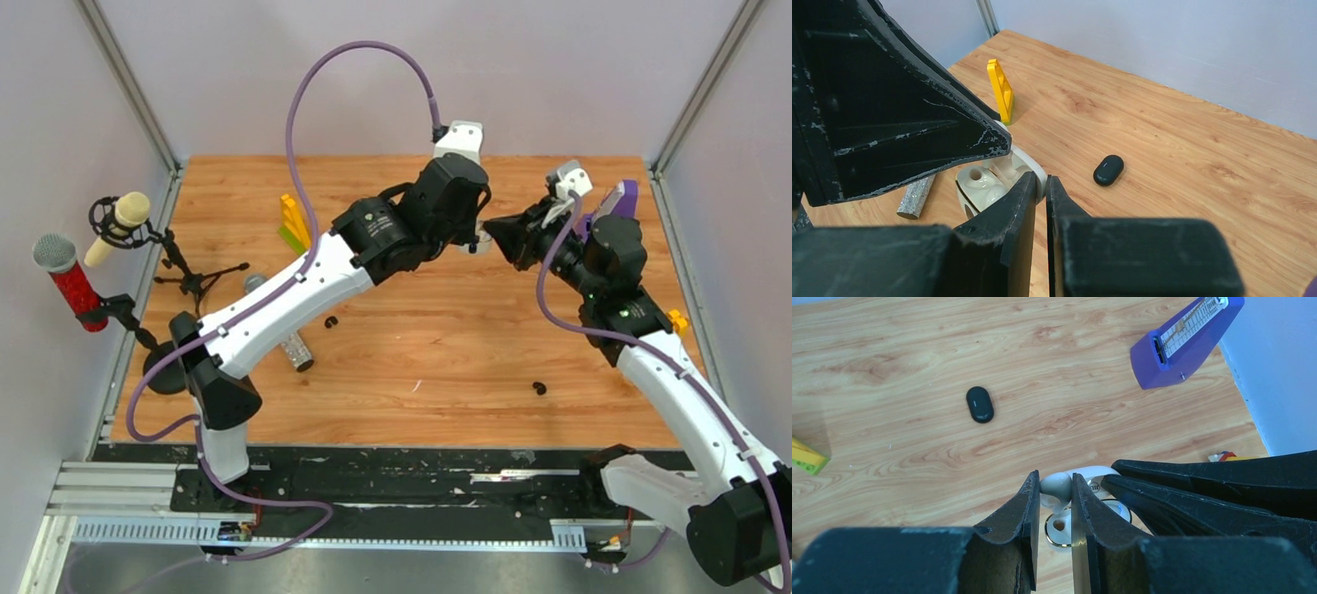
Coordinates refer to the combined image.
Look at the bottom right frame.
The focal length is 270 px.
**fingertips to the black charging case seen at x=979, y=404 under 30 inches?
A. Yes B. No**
A

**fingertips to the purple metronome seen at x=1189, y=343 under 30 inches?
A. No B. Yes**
B

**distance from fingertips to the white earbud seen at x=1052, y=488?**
0.3 inches

